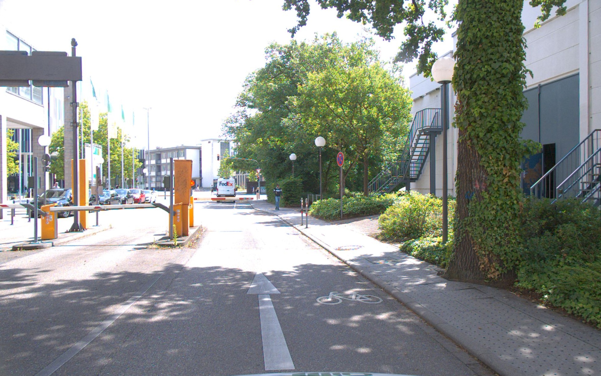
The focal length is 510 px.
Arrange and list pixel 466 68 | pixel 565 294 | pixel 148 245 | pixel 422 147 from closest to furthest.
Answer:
pixel 565 294, pixel 466 68, pixel 148 245, pixel 422 147

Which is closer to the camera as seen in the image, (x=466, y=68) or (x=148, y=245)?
(x=466, y=68)

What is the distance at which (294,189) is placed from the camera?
38240mm

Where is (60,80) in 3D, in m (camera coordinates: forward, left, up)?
(15.80, 7.66, 3.11)

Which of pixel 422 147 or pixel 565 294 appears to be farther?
pixel 422 147

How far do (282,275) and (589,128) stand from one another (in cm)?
1223

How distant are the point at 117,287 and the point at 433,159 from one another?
70.4 feet

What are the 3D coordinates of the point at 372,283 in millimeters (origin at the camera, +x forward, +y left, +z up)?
(7949, -1048, -1480)

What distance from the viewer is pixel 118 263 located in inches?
381

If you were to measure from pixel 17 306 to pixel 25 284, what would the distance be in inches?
59.9

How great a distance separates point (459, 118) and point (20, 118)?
84.3ft

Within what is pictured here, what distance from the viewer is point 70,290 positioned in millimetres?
7232

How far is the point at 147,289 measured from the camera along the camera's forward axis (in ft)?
24.0

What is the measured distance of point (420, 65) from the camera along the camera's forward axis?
535 inches

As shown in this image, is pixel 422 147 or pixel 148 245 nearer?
pixel 148 245

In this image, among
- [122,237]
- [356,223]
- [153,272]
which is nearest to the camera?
[153,272]

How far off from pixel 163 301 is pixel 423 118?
2529cm

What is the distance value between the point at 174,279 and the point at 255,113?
50.4 meters

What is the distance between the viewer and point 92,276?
8458 millimetres

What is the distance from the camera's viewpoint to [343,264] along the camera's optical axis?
398 inches

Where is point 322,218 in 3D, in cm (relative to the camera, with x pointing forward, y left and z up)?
(2359, -80, -151)

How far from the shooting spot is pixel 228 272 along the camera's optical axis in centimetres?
885

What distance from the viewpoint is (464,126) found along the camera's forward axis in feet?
24.7
